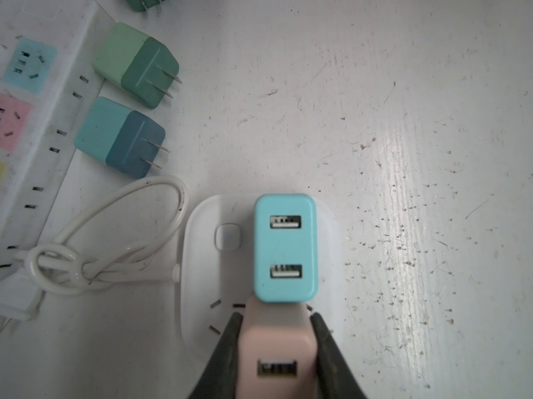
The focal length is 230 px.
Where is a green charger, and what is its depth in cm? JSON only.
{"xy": [138, 64], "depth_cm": 16.0}
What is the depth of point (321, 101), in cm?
17.6
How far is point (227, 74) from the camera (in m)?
0.18
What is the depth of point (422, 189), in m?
0.16
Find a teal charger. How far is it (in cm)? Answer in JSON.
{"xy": [286, 275], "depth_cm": 8.8}
